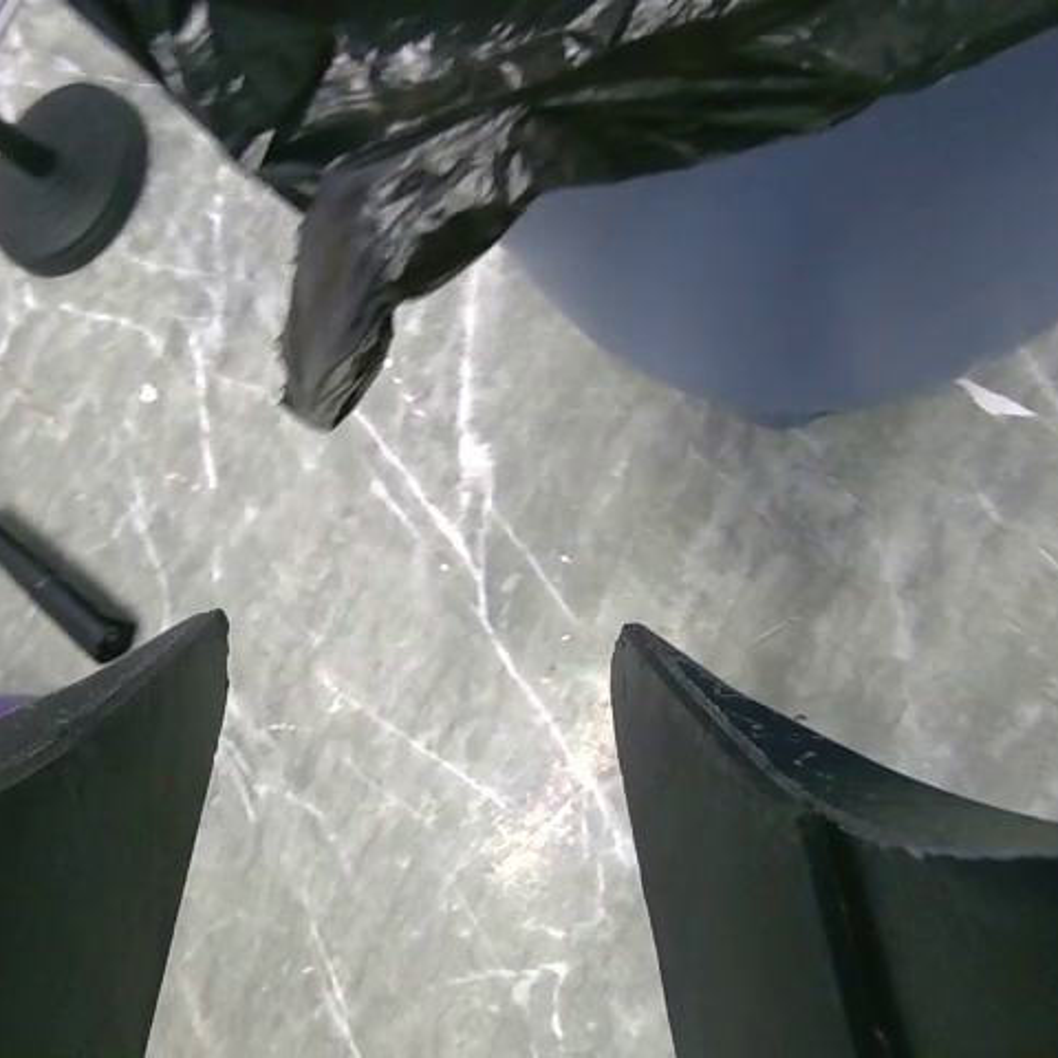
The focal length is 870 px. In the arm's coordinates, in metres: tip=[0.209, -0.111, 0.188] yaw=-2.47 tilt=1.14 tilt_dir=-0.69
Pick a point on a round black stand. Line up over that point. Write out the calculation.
Round black stand: pixel (56, 219)
Going straight down, the gripper lands at: (640, 684)
Error right in the picture ~ -0.303 m
Error up in the picture ~ 0.247 m
Picture right, in the arm's axes = (cos(yaw), sin(yaw)) = (cos(-2.47), sin(-2.47)) = (-0.783, -0.622)
Picture up, in the arm's axes = (-sin(yaw), cos(yaw)) = (0.622, -0.783)
Move = error right * picture right + error up * picture up = -0.303 * (-0.783, -0.622) + 0.247 * (0.622, -0.783) = (0.391, -0.005) m
New position = tip + move = (0.209, -0.111) + (0.391, -0.005) = (0.600, -0.116) m
Length of the move = sqrt(0.391**2 + (-0.005)**2) = 0.391 m
Lined up before the move (within 0.02 m)? 0.391 >= 0.02, so no
